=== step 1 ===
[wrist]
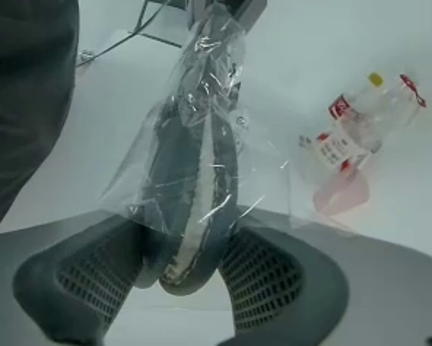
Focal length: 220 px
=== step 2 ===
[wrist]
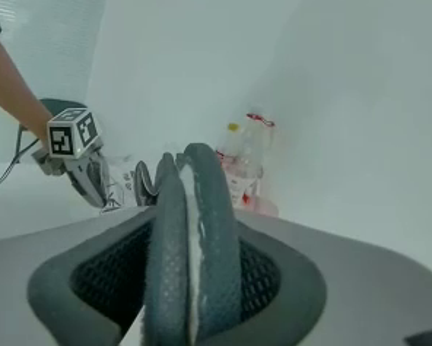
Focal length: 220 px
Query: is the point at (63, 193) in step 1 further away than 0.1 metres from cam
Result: yes
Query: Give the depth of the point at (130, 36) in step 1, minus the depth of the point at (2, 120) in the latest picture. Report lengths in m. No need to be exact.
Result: -0.44 metres
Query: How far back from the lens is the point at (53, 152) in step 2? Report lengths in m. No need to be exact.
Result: roughly 0.33 metres
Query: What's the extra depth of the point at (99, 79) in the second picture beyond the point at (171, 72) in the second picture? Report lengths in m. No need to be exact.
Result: roughly 0.38 metres
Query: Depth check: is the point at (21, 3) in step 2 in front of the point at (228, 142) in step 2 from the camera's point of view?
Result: no
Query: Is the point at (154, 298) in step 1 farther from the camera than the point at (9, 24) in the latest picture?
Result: no
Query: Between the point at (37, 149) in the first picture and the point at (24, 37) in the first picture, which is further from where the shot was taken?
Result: the point at (37, 149) in the first picture
